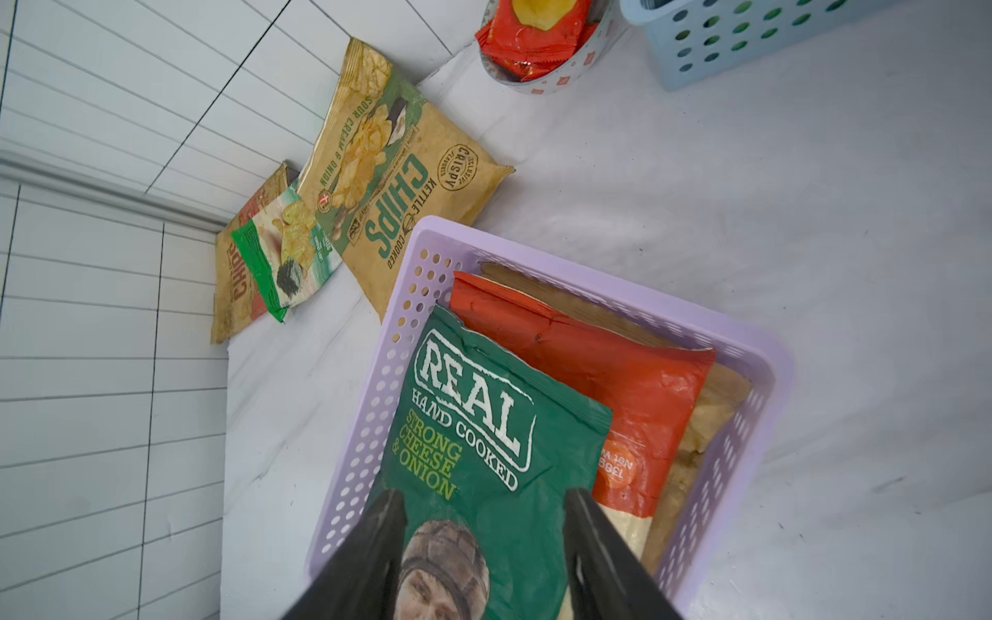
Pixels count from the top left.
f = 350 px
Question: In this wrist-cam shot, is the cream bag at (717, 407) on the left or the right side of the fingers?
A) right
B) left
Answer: A

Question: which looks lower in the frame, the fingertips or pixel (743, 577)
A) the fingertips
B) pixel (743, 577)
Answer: B

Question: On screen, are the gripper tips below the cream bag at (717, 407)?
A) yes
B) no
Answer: A

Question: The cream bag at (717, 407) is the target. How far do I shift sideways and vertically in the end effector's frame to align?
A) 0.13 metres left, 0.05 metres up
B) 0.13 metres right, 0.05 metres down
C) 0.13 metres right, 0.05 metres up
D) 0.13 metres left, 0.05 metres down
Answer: B

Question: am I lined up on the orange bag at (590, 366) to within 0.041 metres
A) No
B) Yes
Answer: A

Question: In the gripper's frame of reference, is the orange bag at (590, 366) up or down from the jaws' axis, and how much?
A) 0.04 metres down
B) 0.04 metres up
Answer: A

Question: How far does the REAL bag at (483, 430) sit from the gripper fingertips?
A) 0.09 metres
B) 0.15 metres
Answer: B

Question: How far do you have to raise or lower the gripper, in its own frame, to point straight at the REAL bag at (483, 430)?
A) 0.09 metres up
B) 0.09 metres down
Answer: B

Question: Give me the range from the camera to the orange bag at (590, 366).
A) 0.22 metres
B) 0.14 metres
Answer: A

